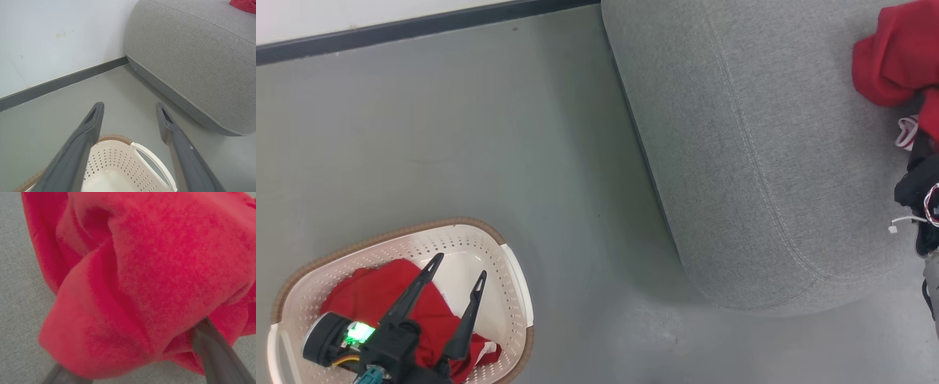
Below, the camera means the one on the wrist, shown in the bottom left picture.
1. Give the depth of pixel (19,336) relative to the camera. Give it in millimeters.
Approximately 126 millimeters.
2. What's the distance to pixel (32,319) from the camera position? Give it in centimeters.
It's about 13.2 centimeters away.
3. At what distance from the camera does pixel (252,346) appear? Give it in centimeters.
The depth is 12.3 centimeters.
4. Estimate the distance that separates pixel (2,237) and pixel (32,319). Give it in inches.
~3.8 inches
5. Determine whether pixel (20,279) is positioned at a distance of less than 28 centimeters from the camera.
yes
